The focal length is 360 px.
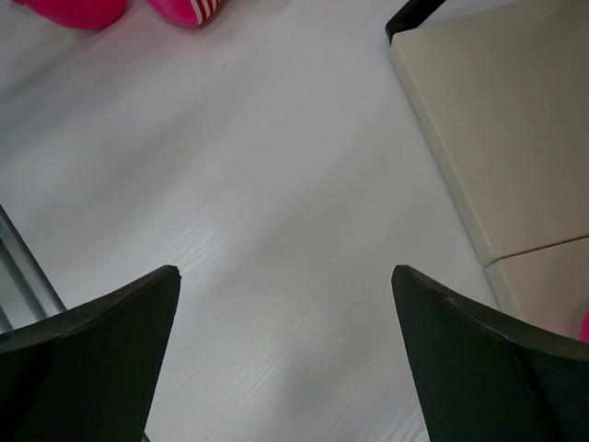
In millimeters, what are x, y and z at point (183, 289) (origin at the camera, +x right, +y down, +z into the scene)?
(-94, 56, 306)

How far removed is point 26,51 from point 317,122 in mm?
394

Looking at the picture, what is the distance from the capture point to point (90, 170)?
36.6 centimetres

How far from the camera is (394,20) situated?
1.153ft

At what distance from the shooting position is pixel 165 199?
340mm

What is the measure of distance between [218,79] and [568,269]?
1.169ft

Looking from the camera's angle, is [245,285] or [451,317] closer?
[451,317]

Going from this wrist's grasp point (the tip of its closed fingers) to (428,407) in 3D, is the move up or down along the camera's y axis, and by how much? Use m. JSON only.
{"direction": "down", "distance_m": 0.038}

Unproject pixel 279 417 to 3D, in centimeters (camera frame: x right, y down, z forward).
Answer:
(-1.1, 14.0, 25.9)

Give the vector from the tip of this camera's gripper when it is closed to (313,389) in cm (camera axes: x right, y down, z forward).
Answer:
(1.8, 10.1, 11.4)

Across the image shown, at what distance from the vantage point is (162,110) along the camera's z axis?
0.381 m

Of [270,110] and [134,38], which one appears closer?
[270,110]

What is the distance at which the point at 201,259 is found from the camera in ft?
1.028

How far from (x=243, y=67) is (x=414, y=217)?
0.792ft

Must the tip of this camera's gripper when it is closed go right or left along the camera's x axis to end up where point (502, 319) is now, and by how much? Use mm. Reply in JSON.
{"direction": "right", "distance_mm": 56}

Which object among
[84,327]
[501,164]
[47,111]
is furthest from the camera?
[47,111]

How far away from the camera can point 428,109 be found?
0.304 m

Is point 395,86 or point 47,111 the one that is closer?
point 395,86

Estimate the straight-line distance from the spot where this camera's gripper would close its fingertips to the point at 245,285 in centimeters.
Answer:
15.7

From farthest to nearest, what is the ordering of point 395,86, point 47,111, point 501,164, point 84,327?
point 47,111
point 395,86
point 501,164
point 84,327

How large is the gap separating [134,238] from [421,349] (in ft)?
0.935

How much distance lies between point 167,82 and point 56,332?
0.374 metres

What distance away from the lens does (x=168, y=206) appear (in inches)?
13.27

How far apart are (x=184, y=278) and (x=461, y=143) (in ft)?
0.837

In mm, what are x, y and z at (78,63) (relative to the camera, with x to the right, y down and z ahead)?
(-259, -193, 428)

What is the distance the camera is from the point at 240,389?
0.886ft

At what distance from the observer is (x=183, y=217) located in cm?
33.0
